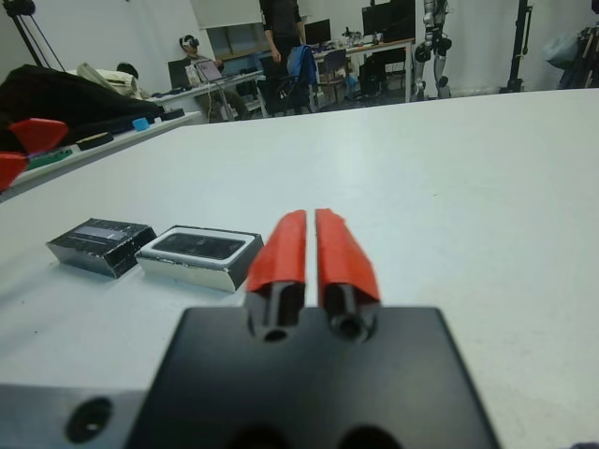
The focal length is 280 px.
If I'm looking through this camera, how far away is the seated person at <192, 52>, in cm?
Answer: 297.5 cm
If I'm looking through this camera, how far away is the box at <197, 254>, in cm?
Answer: 22.1 cm
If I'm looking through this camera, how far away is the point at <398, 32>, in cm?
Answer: 281.2 cm
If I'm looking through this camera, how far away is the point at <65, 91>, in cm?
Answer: 104.1 cm
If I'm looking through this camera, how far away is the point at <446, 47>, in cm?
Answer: 232.4 cm
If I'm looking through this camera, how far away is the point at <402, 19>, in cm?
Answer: 272.2 cm
